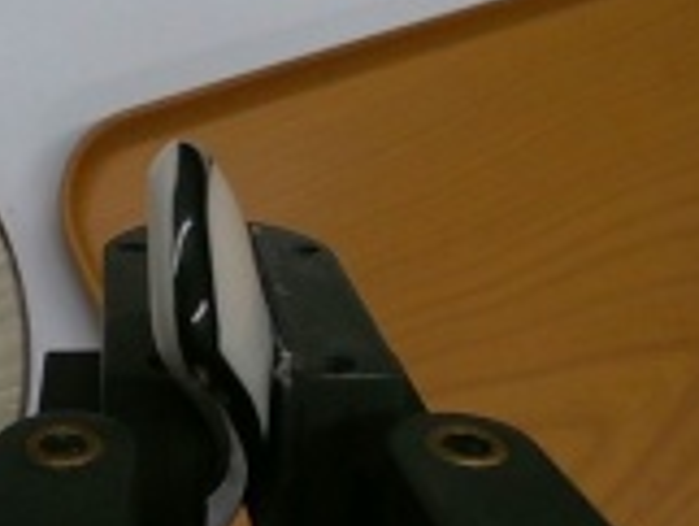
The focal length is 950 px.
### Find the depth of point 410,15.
Somewhere near 345 millimeters.

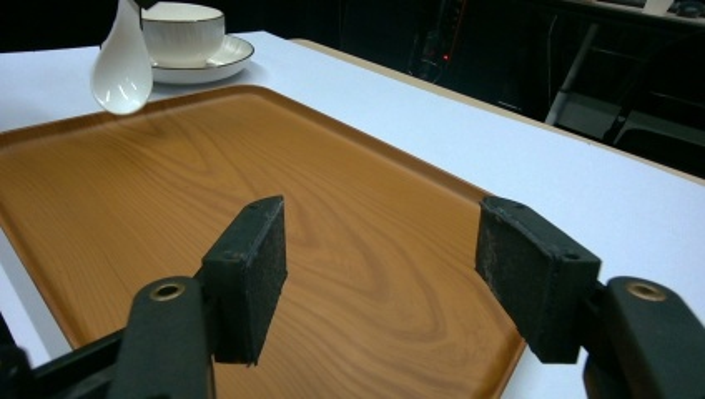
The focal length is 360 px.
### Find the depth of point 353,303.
Somewhere near 200 millimeters.

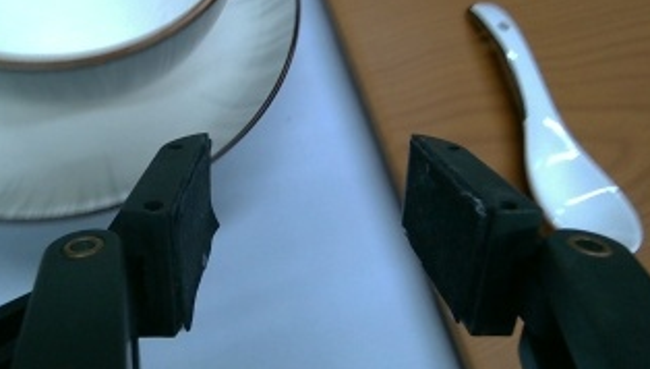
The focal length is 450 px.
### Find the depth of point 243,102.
Somewhere near 168 millimeters.

